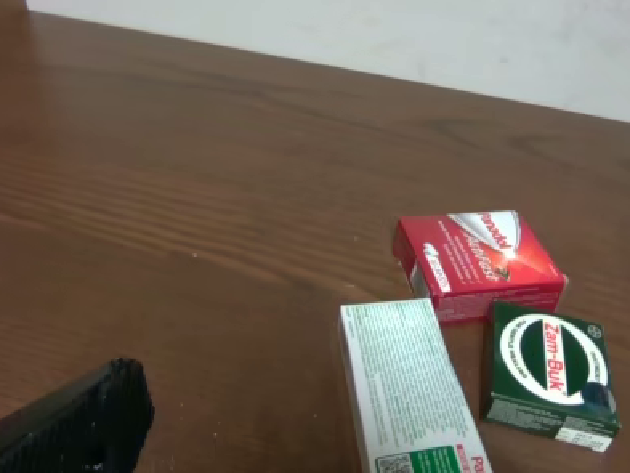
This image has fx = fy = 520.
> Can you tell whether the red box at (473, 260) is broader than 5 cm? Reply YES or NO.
YES
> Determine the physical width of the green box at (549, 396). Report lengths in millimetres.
approximately 62 mm
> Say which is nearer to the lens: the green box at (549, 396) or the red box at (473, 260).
the green box
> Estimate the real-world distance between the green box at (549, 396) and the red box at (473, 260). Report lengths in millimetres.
approximately 96 mm
